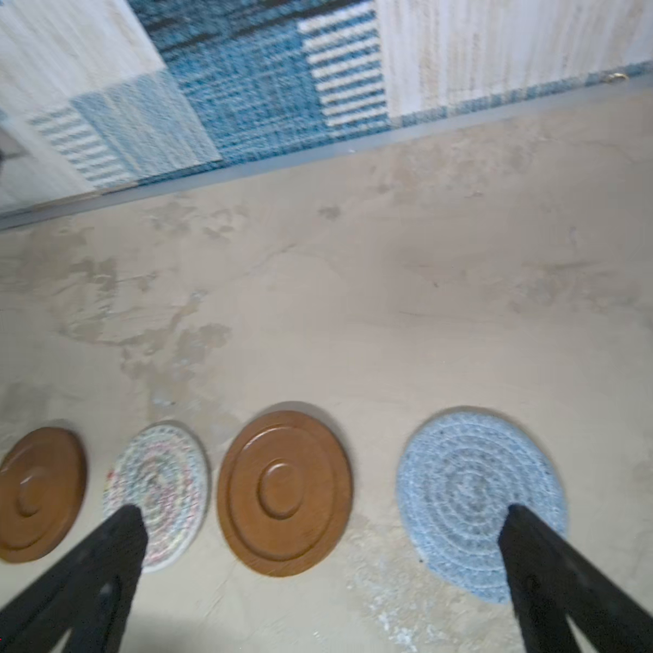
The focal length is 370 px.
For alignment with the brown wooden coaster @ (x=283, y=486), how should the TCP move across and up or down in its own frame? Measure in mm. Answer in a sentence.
It's 32 mm left and 146 mm down in the gripper's frame.
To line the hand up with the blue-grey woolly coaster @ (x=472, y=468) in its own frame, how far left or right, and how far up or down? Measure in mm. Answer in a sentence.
You'd move 104 mm right and 114 mm down.
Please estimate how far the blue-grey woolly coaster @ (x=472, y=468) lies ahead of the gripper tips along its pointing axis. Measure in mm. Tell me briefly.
Close to 128 mm.
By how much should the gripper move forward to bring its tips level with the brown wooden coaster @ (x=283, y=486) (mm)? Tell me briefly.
Roughly 141 mm ahead of the tips.
